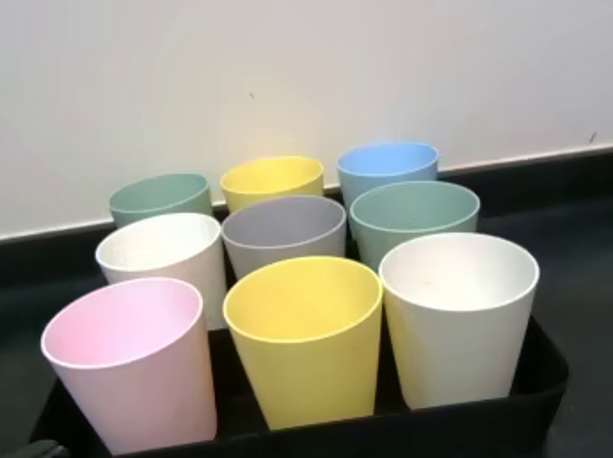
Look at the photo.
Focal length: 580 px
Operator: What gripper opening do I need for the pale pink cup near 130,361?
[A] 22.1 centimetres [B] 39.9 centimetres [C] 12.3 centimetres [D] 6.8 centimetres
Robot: [D]
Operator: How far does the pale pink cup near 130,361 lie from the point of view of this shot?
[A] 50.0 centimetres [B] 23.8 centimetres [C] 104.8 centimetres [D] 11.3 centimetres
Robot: [B]
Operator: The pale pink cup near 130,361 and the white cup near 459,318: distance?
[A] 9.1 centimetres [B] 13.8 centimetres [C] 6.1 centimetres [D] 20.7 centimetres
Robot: [B]
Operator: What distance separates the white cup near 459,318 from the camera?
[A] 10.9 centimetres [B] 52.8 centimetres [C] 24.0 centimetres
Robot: [C]
